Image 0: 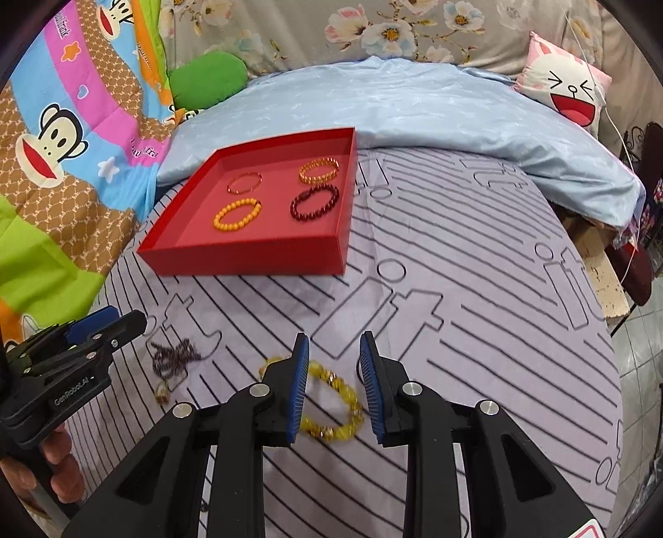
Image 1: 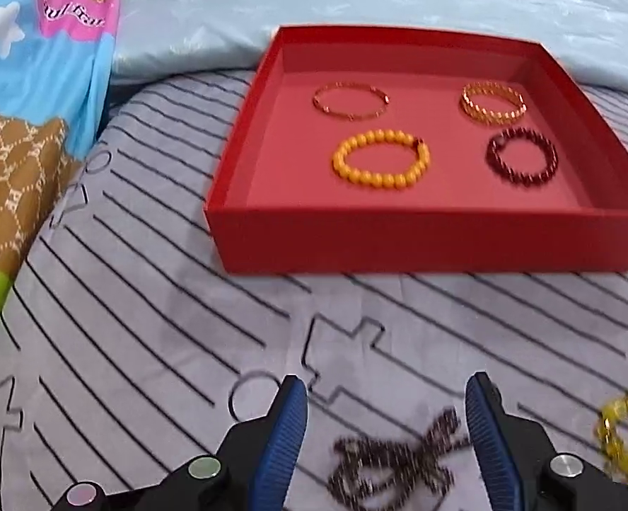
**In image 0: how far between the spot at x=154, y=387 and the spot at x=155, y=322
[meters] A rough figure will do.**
Just about 0.08 metres.

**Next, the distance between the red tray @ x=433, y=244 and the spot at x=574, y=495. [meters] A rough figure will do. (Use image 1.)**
Just about 0.15 metres.

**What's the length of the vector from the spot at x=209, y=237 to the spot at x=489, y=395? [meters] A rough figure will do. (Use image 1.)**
approx 0.19 metres

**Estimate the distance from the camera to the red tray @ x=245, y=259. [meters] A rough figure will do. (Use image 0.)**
Depth: 0.22 metres.

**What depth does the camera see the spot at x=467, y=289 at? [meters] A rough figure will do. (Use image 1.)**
The depth is 0.22 metres.

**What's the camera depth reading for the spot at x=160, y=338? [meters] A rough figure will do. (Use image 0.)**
Approximately 0.22 metres.

